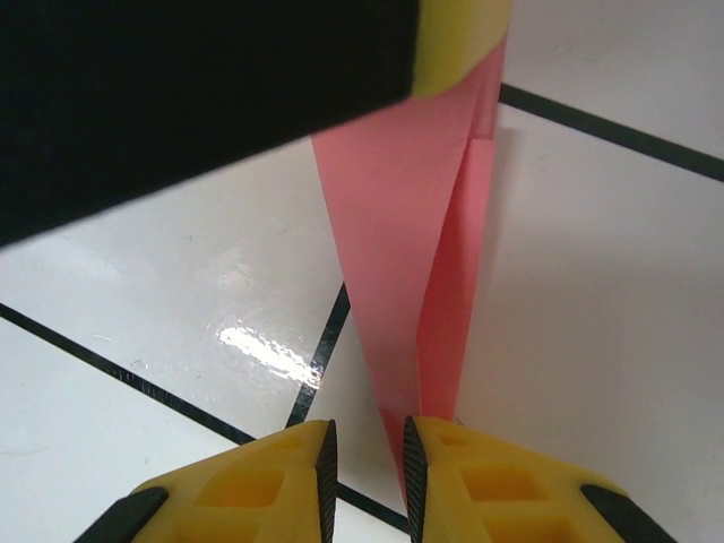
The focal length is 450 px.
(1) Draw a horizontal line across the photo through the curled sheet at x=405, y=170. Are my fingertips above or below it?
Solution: In the photo, the fingertips are below the curled sheet at x=405, y=170.
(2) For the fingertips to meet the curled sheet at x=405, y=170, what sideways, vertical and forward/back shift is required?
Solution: Go 0.3 inches to the right, 2.0 inches up and 1.1 inches forward.
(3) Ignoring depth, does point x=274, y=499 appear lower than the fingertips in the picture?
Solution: Yes.
